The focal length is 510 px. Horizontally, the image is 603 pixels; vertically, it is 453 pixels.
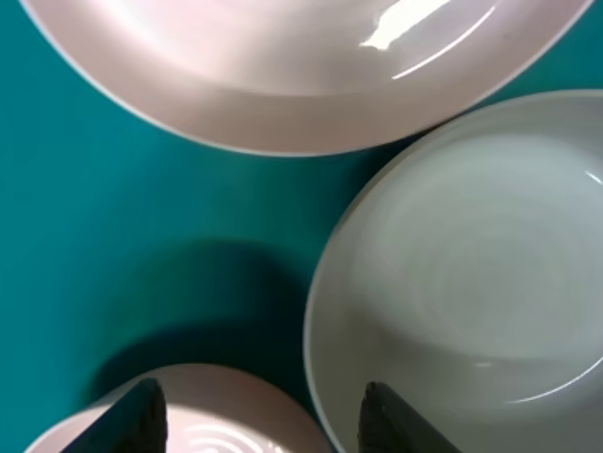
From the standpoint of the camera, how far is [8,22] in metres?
0.165

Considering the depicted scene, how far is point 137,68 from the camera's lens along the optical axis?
0.154 m

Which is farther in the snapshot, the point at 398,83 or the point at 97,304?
the point at 97,304

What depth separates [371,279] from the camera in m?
0.170

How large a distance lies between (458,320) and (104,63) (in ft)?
0.461

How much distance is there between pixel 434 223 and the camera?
167mm

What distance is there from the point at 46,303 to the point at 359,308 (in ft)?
0.390

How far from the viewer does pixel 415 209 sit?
166 millimetres

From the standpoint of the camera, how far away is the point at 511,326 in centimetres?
17.4

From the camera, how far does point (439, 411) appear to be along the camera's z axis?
178mm

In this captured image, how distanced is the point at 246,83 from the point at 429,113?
57 mm

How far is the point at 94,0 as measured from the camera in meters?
0.151

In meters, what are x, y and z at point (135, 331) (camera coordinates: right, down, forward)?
(-0.063, 0.040, 0.189)

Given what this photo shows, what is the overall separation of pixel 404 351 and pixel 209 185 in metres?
0.087

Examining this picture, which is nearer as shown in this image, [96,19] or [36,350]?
[96,19]

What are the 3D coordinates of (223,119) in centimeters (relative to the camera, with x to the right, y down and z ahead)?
(-2.4, -3.3, 15.6)

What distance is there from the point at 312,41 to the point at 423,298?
0.090 meters

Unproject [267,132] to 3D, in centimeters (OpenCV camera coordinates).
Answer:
(-1.1, -2.9, 15.5)

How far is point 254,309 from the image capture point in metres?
0.183

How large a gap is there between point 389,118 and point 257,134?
0.039m

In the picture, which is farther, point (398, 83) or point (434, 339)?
point (434, 339)
